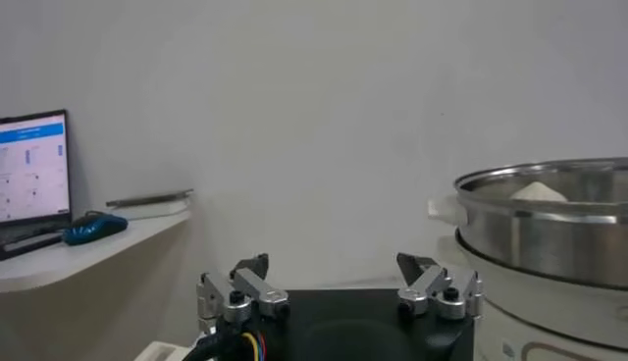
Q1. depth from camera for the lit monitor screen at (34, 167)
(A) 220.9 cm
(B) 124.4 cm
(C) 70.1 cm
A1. (C)

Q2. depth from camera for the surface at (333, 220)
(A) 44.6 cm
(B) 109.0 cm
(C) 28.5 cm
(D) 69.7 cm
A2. (D)

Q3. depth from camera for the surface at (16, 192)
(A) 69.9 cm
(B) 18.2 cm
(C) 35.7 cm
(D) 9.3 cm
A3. (A)

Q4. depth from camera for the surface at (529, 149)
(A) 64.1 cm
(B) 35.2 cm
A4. (A)

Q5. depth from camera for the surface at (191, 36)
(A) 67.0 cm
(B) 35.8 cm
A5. (A)

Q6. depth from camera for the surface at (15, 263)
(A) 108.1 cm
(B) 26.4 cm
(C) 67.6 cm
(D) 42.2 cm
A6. (D)

